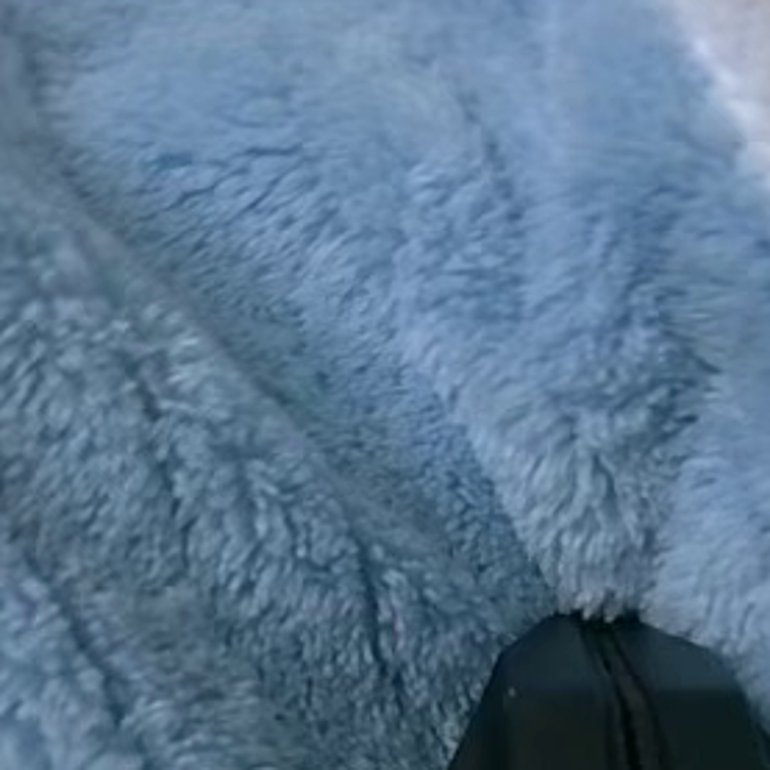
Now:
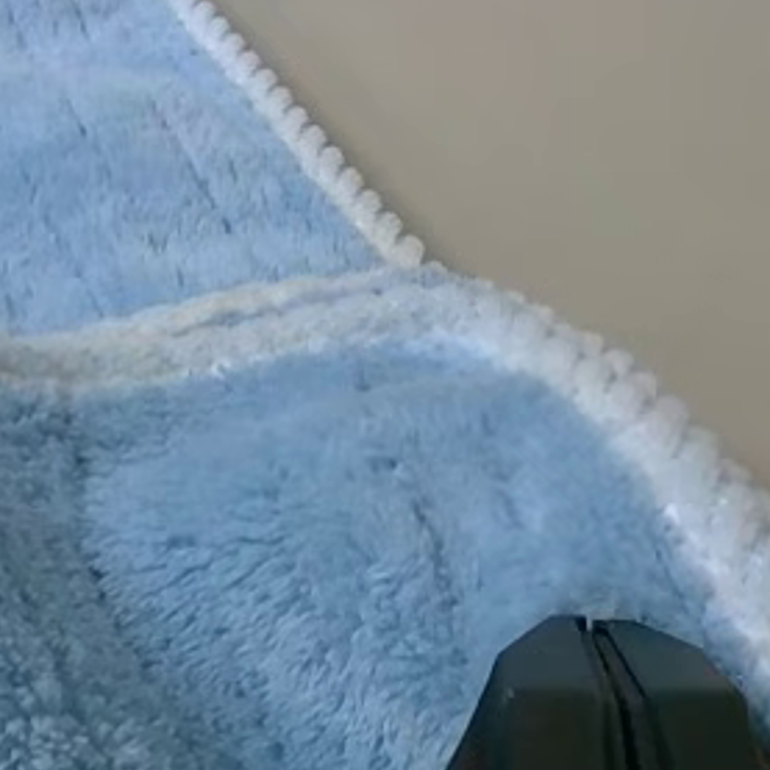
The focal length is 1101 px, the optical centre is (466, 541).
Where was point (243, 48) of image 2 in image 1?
out of view
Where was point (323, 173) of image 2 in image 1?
out of view
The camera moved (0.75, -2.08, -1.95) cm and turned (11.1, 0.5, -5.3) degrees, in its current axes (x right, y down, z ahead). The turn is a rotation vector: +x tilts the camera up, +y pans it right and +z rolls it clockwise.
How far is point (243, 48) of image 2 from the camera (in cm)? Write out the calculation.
Same point in image 1: out of view, so can't triangulate
Estimated depth ~ 17.1 cm
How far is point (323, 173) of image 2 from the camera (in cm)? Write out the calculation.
Same point in image 1: out of view, so can't triangulate
Estimated depth ~ 15.2 cm
